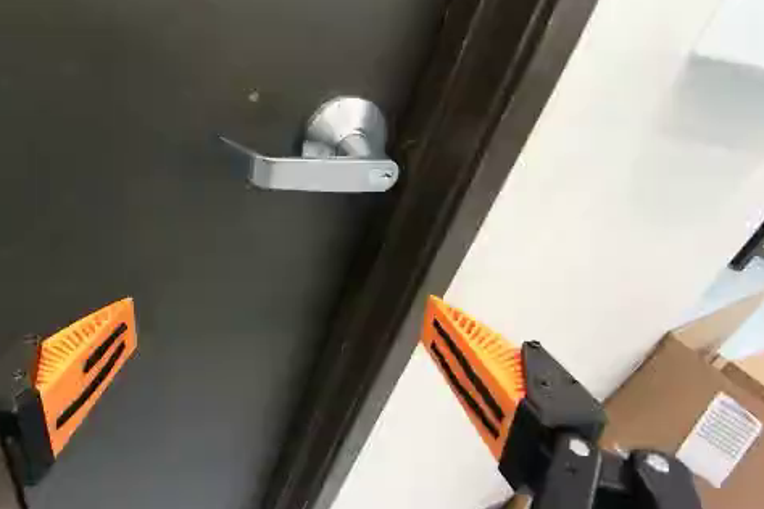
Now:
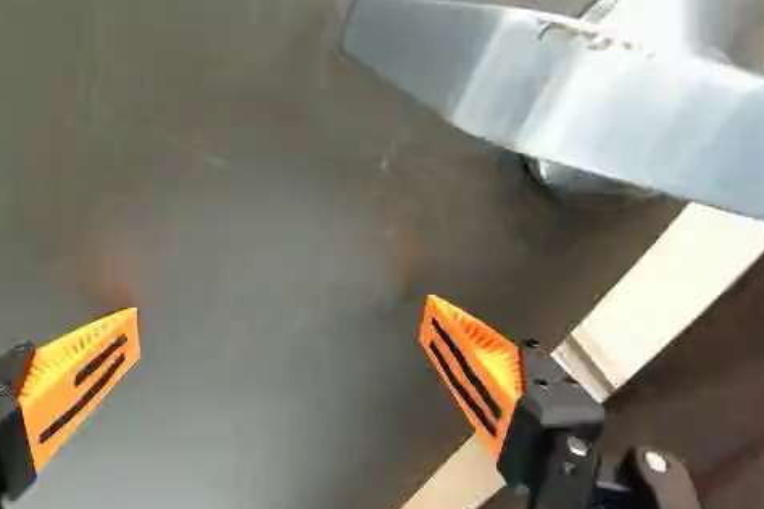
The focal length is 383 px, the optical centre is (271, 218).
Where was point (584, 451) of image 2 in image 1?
on the gripper
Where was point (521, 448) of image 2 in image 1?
on the gripper
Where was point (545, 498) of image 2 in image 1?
on the gripper
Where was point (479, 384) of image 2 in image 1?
on the gripper
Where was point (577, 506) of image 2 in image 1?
on the gripper
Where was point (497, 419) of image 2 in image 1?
on the gripper
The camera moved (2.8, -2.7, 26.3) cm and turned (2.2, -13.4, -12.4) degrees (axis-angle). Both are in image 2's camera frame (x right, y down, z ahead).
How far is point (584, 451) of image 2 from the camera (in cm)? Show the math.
Same point in image 1: it moves with the camera, so can't triangulate
Depth by eye ~ 10.3 cm
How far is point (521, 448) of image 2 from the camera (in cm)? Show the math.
Same point in image 1: it moves with the camera, so can't triangulate
Depth by eye ~ 11.2 cm
